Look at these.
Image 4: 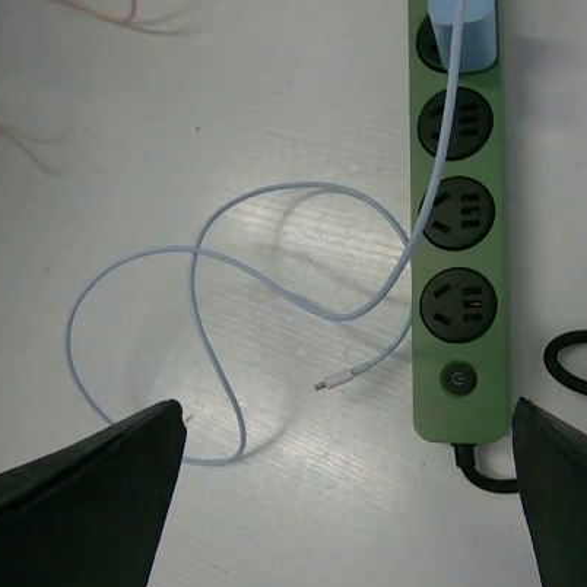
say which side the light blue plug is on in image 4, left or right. Right
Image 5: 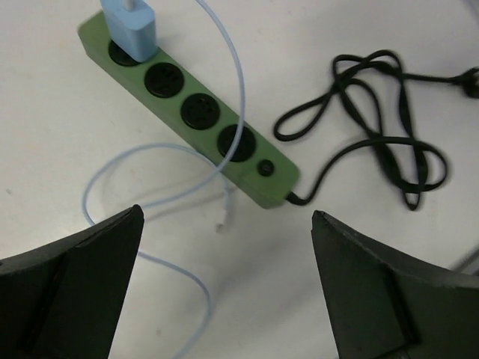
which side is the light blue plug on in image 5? Left
